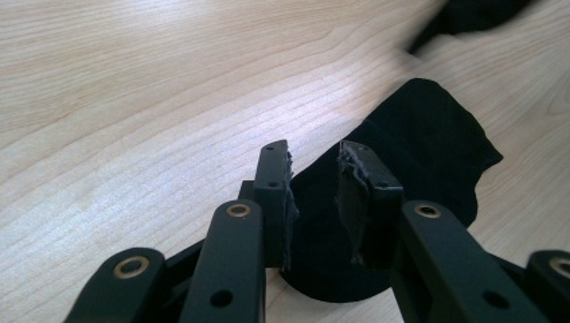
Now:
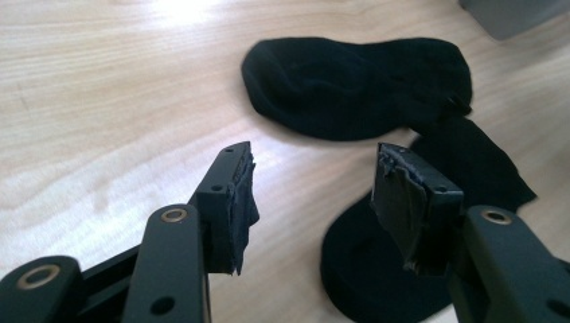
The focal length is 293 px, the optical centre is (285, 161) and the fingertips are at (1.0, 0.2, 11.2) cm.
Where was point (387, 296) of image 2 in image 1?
[343, 268]
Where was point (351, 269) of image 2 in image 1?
[305, 242]
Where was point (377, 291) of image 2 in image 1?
[332, 263]
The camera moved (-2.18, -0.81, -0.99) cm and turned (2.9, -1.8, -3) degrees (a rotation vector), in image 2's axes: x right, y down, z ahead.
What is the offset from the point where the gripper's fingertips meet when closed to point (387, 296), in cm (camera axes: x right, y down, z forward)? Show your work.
Same point in image 1: (343, 268)
Lens distortion: small
Without the rotation = (343, 268) rotated by (-2.9, 1.8, 3) degrees = (348, 289)
Disparity in x = 348 - 387 = -39 px
Pixels from centre = 348 - 285 = 63 px
Depth = (focal length * move right - pixels from centre * move ahead) / disparity = (293 * (-2.18) - 63 * (-0.99)) / (-39) = (-638.74 - (-62.37)) / (-39) = -576.37 / (-39) = 14.8 cm
Right of the camera = (x - centre x) * depth / focal length = (387 - 285) * 14.8 / 293 = 5.2 cm
Down from the camera = (y - centre y) * depth / focal length = (296 - 161) * 14.8 / 293 = 6.8 cm
From the fingertips = (right, down, depth) - fingertips = (5.2, 6.8, 14.8) - (1.0, 0.2, 11.2) = (4.2, 6.6, 3.6) cm
Between the fingers? no
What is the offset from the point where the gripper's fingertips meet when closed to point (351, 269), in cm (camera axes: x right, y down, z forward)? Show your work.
Same point in image 1: (305, 242)
Lens distortion: small
Without the rotation = (305, 242) rotated by (-2.9, 1.8, 3) degrees = (310, 260)
Disparity in x = 310 - 351 = -41 px
Pixels from centre = 310 - 285 = 25 px
Depth = (focal length * move right - pixels from centre * move ahead) / disparity = (293 * (-2.18) - 25 * (-0.99)) / (-41) = (-638.74 - (-24.75)) / (-41) = -613.99 / (-41) = 15.0 cm
Right of the camera = (x - centre x) * depth / focal length = (351 - 285) * 15.0 / 293 = 3.4 cm
Down from the camera = (y - centre y) * depth / focal length = (269 - 161) * 15.0 / 293 = 5.5 cm
From the fingertips = (right, down, depth) - fingertips = (3.4, 5.5, 15.0) - (1.0, 0.2, 11.2) = (2.4, 5.3, 3.8) cm
Between the fingers? no
